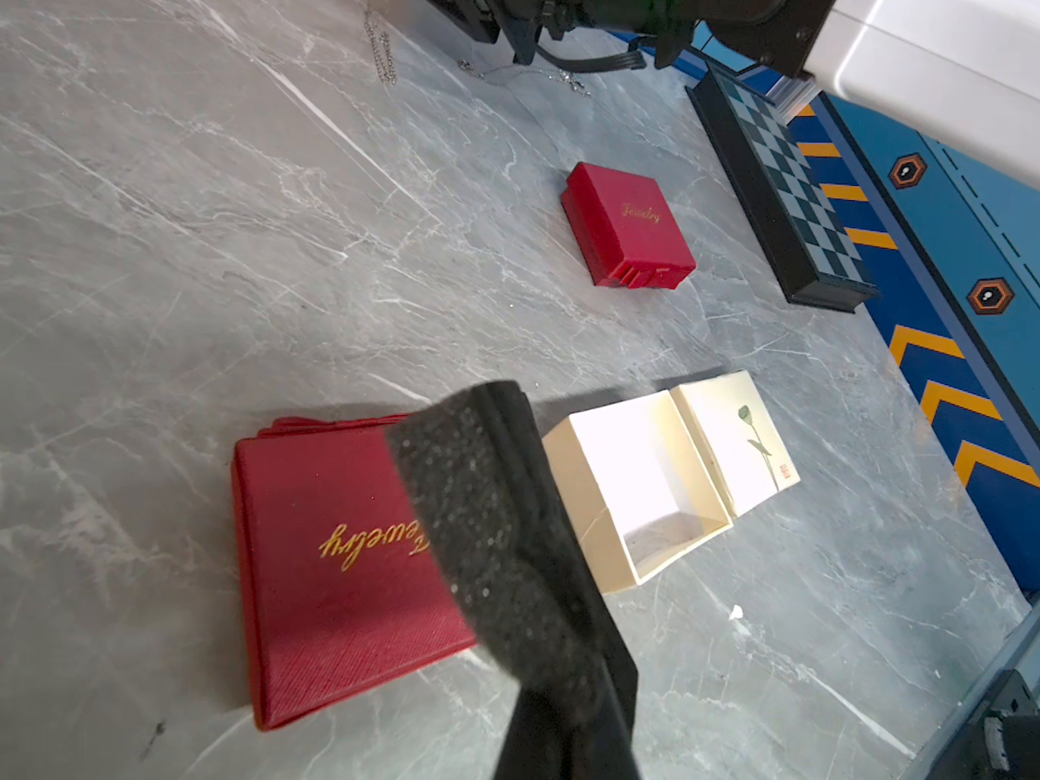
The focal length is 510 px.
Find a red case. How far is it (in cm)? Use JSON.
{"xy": [353, 615], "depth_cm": 17.2}
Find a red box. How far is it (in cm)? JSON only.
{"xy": [631, 242], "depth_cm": 36.4}
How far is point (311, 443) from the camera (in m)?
0.188
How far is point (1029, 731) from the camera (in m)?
0.372
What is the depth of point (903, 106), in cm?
23.2
